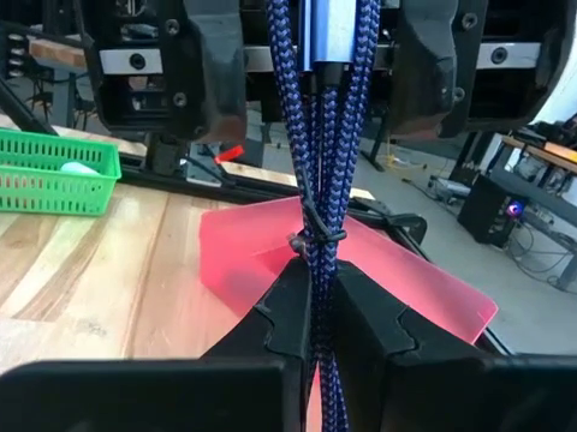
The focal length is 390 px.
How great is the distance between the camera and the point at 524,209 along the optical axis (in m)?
3.113

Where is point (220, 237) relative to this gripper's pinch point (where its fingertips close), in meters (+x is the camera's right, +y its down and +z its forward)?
(-0.073, 0.002, 0.252)

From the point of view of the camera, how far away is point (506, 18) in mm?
146

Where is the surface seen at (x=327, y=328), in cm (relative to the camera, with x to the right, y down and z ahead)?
(0.9, 2.7, 9.3)

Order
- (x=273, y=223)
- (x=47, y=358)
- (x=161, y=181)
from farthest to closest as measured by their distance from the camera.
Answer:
(x=161, y=181)
(x=273, y=223)
(x=47, y=358)

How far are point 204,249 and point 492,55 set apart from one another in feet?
0.979

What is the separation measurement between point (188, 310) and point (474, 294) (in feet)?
0.917

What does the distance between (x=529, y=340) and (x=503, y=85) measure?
93.85 inches

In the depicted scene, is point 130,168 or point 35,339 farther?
point 130,168

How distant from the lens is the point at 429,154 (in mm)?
5235

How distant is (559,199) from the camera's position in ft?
9.675

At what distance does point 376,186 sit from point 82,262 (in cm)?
362.8

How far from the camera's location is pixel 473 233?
3285mm

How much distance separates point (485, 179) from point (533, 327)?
144.9cm

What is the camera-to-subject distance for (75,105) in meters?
1.435

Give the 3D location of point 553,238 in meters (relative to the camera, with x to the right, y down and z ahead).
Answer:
(2.021, 0.169, 2.946)

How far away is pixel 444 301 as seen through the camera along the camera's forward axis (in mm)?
412

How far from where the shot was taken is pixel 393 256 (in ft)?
1.452

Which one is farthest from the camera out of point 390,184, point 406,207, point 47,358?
point 390,184

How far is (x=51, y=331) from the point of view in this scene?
290 millimetres

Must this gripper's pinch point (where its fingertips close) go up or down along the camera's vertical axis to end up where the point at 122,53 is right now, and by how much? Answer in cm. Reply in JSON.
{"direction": "up", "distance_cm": 7.2}

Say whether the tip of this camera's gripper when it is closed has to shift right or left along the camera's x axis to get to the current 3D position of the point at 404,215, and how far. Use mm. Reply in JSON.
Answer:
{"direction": "right", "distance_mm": 181}

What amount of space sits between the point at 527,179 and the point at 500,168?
232 millimetres

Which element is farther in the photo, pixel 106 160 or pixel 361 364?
pixel 106 160

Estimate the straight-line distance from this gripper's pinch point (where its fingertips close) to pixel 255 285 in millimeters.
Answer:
236

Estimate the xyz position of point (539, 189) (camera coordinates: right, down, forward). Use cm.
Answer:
(200.7, -21.7, 309.3)

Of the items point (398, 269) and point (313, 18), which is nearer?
point (313, 18)
